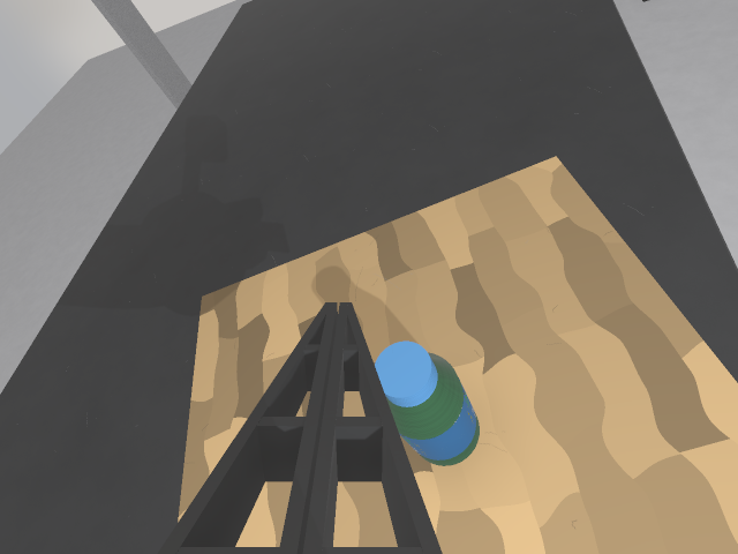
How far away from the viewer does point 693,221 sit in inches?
12.20

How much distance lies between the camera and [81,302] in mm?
524

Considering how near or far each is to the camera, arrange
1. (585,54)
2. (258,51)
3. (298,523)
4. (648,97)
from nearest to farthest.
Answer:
(298,523)
(648,97)
(585,54)
(258,51)

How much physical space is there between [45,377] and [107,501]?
19.6 cm

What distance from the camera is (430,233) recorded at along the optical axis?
0.39 m

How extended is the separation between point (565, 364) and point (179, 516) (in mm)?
296

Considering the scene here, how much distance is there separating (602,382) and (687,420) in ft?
0.15

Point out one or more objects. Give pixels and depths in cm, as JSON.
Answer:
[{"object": "bottle", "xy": [428, 403], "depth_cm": 21.5}]

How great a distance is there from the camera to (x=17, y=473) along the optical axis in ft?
1.30

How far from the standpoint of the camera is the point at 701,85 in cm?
156.4

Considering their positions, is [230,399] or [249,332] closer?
[230,399]

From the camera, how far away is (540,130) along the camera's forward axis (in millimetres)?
419

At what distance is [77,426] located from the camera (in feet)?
1.33

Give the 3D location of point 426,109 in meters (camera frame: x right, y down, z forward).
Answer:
(0.067, -0.198, 0.507)

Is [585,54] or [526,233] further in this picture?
[585,54]

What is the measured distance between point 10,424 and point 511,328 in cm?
50.0

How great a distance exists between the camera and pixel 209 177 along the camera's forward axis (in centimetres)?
59.4

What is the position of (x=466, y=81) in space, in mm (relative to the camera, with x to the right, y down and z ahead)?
(116, -232, 511)
